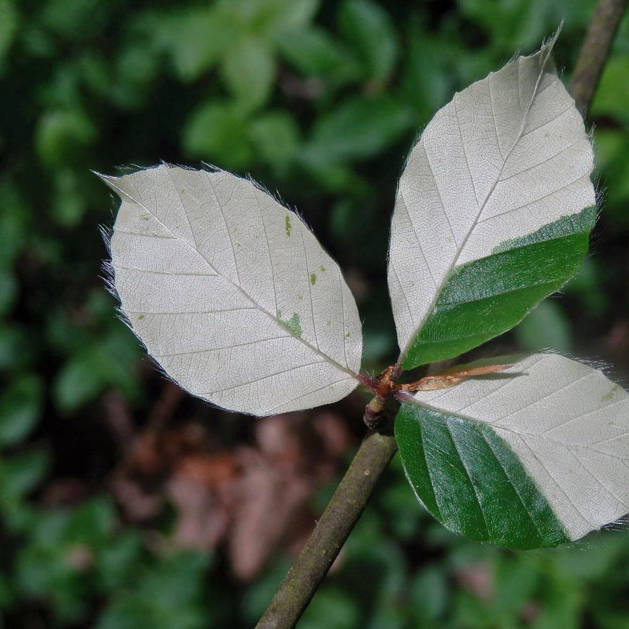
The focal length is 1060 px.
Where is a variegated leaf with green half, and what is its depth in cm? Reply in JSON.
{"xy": [489, 210], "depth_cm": 17.5}
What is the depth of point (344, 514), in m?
0.170
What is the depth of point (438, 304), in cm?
17.8
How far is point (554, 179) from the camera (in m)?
0.173
